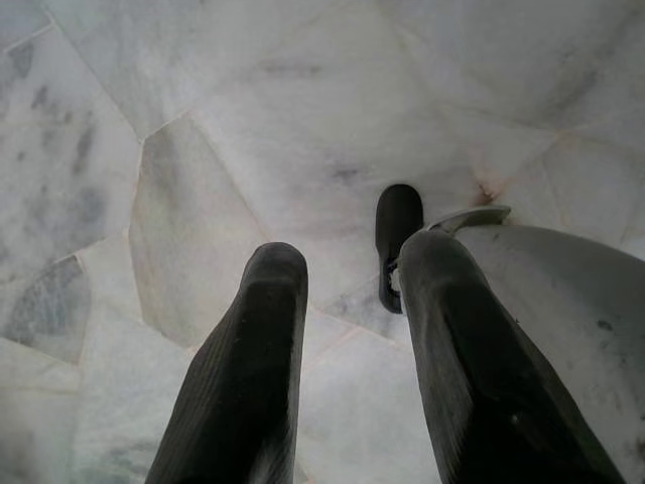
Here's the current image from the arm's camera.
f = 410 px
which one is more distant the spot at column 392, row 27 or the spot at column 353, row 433 The spot at column 353, row 433.
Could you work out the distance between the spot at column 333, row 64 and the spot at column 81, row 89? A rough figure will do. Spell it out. Three hundred ninety-seven millimetres.
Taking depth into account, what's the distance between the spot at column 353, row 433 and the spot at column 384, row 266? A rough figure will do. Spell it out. Two hundred ninety-nine millimetres.
